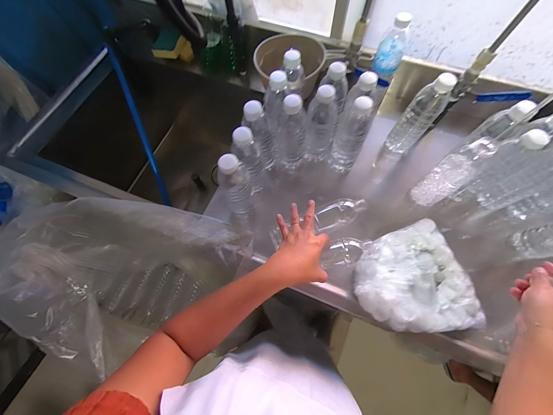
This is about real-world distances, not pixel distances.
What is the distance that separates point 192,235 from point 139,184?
0.669 meters

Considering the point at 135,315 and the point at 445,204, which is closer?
the point at 445,204

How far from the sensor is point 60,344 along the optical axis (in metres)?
0.580

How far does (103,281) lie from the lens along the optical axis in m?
0.751

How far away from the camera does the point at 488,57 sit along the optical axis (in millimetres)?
458

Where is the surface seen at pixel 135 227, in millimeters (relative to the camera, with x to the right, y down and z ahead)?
(-359, 52, 602)

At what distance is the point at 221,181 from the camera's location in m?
0.430

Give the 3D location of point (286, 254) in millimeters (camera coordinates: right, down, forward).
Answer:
(17, 76, 386)

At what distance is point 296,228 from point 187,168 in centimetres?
102.4

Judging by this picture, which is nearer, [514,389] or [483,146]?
[514,389]

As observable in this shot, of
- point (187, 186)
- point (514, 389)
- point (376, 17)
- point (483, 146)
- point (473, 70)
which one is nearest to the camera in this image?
point (514, 389)

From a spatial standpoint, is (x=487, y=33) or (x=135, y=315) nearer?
(x=487, y=33)

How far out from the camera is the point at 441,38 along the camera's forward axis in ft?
1.987

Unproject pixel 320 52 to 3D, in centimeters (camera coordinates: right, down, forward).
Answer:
(11.5, -40.5, 61.7)

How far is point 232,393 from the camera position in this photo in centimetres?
26.2

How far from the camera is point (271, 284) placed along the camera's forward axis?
368 millimetres

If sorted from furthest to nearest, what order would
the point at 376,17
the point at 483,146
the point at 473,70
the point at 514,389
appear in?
the point at 376,17 → the point at 473,70 → the point at 483,146 → the point at 514,389

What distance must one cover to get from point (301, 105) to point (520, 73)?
2.007 ft

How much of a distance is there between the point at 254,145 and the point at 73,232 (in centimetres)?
58.0

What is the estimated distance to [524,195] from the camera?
47.6cm

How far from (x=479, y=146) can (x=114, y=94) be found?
1074mm

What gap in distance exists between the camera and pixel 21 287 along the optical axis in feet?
1.832

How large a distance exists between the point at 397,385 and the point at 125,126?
6.003ft
